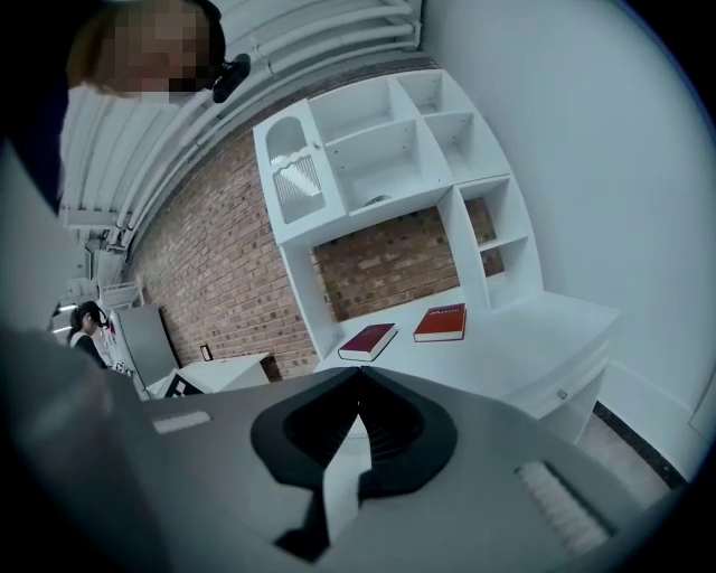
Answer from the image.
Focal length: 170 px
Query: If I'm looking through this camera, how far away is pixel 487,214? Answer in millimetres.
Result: 773 mm.
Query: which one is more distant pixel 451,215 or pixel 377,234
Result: Pixel 377,234.
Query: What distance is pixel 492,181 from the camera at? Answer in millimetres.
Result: 503 mm.
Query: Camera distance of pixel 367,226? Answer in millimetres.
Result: 814 mm.
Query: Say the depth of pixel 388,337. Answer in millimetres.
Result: 643 mm.
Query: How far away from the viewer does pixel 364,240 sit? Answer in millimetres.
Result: 884 mm.
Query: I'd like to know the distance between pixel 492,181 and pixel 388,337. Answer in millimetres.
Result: 744 mm.
